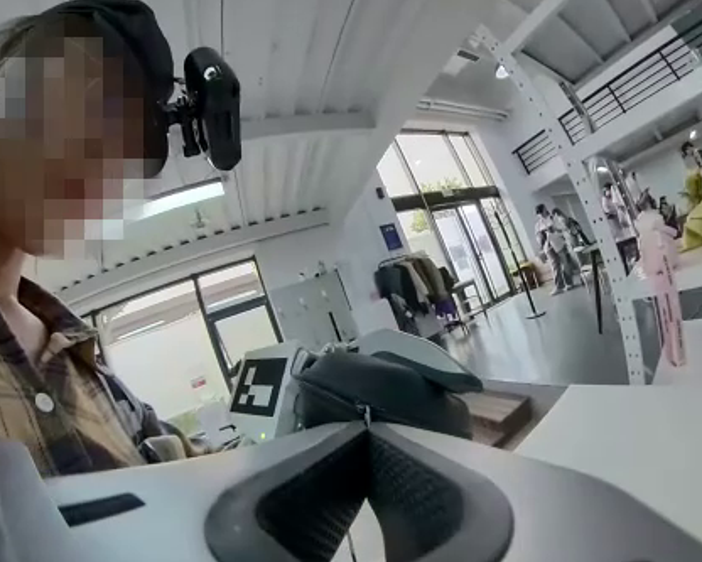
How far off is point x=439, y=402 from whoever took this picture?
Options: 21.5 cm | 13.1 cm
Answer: 13.1 cm
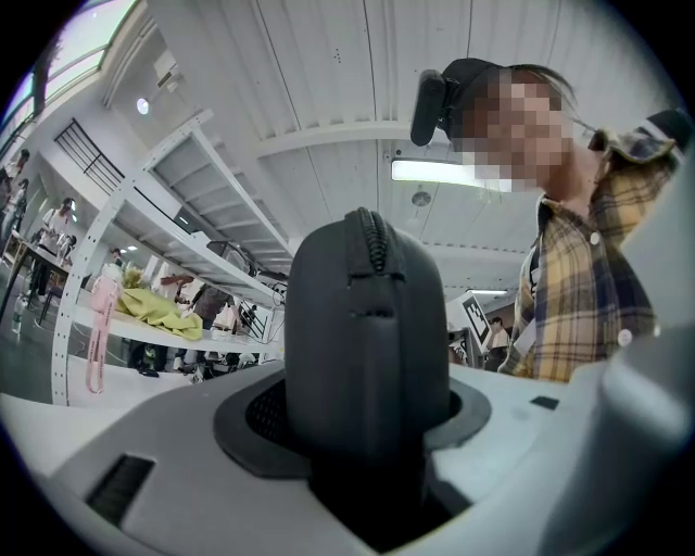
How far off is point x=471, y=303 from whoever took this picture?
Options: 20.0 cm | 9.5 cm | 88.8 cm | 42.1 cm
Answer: 20.0 cm
